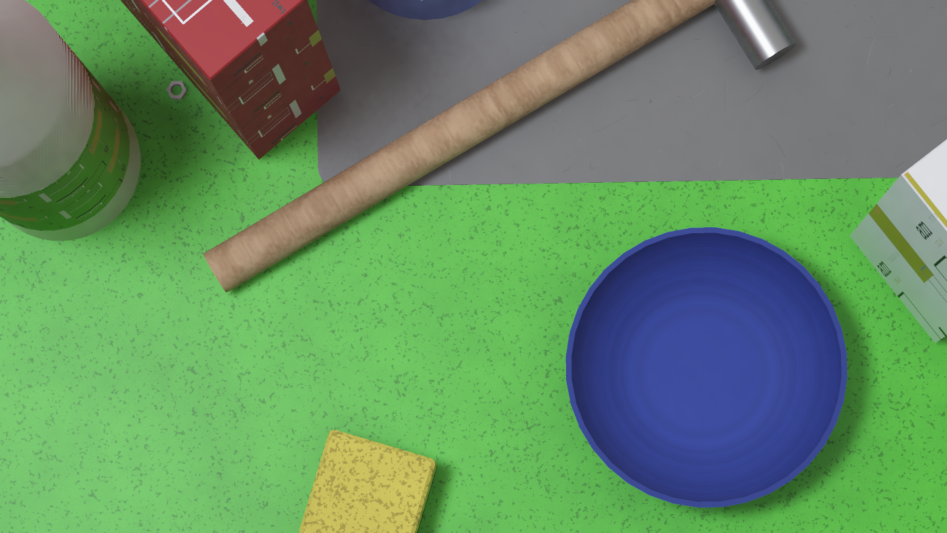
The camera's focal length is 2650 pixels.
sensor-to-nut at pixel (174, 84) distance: 1.46 m
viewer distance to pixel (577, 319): 1.40 m
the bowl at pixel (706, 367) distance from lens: 1.44 m
